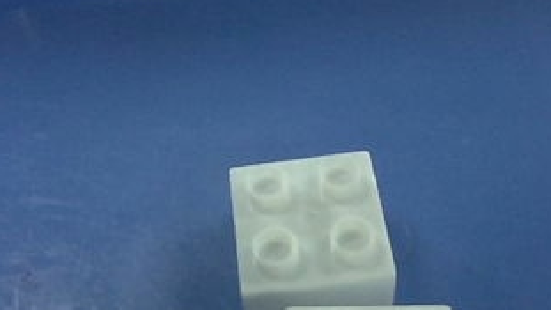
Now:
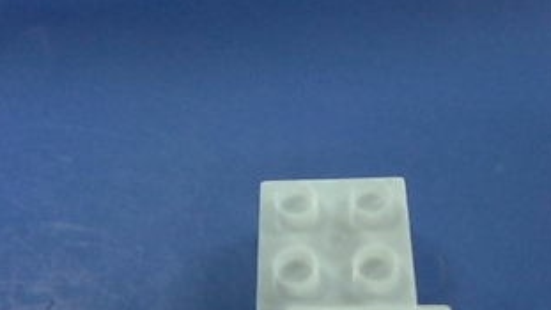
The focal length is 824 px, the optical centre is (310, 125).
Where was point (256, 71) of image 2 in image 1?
[229, 51]
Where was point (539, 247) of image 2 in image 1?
[503, 217]
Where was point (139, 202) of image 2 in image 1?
[114, 178]
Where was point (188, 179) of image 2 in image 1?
[163, 155]
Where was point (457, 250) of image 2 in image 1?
[424, 221]
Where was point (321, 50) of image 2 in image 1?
[294, 30]
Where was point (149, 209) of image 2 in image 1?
[124, 185]
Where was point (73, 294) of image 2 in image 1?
[49, 267]
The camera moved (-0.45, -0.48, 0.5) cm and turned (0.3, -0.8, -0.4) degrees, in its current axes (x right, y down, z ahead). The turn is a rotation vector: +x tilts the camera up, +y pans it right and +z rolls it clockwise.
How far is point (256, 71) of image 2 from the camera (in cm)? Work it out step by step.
Match in image 1: (229, 51)
Lens distortion: small
With the camera's turn undone = (229, 51) rotated by (-0.3, 0.8, 0.4) degrees = (241, 55)
Shift in y = 55 − 71 = -16 px
Pixels from centre = 55 − 125 = -70 px
Depth = (focal length × move down − pixels from centre × move ahead) / shift = (824 × (-0.48) − (-70) × 0.5) / (-16) = (-395.52 − (-35)) / (-16) = -360.52 / (-16) = 22.5 cm
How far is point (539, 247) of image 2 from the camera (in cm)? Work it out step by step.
Match in image 1: (503, 217)
Lens distortion: small
With the camera's turn undone = (503, 217) rotated by (-0.3, 0.8, 0.4) degrees = (515, 223)
Shift in x = 515 − 539 = -24 px
Pixels from centre = 515 − 310 = 205 px
Depth = (focal length × move right − pixels from centre × move ahead) / shift = (824 × (-0.45) − 205 × 0.5) / (-24) = (-370.8 − 102.5) / (-24) = -473.3 / (-24) = 19.7 cm
